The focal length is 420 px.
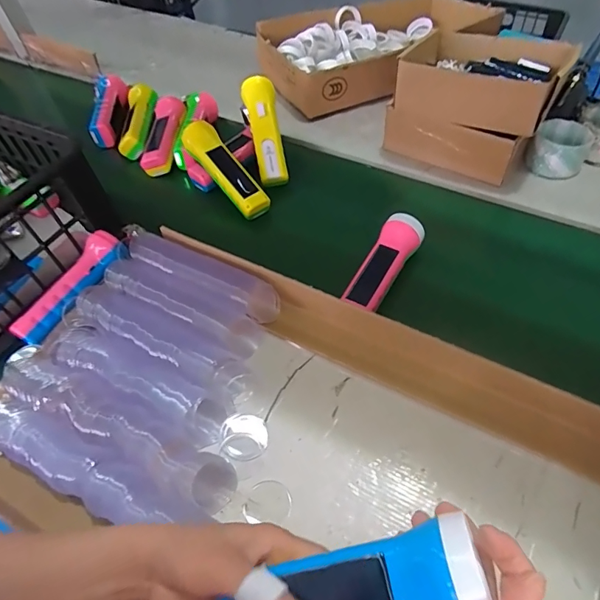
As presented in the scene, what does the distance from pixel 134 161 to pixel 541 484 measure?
2.474 ft

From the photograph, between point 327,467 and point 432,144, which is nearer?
point 327,467

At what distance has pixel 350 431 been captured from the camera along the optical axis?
421mm

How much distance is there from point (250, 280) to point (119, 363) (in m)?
0.166

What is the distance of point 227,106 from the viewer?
33.98 inches

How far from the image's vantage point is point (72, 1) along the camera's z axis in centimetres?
116.8

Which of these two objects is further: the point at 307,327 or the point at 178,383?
the point at 307,327

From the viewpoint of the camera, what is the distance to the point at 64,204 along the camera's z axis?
26.02 inches

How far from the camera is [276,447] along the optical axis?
418mm

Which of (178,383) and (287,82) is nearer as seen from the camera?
(178,383)

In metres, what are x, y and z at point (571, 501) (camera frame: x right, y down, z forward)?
(0.246, 0.182, 0.348)

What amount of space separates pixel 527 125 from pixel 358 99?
0.320m

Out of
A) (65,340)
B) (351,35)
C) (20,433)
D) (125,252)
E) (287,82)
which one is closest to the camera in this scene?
(20,433)

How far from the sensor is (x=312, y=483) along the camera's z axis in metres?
0.396

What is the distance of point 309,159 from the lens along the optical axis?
70.4cm

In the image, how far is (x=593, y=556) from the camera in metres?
0.322

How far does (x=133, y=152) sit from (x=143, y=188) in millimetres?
54

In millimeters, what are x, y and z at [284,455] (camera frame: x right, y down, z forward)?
(-14, 157, 413)

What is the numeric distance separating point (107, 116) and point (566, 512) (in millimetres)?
858

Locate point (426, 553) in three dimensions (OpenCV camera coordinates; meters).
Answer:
(0.072, 0.143, 0.222)

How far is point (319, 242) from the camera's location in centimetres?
69.1

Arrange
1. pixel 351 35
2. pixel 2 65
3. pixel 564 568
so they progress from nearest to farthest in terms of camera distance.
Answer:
pixel 564 568, pixel 351 35, pixel 2 65

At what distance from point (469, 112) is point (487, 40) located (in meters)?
0.184
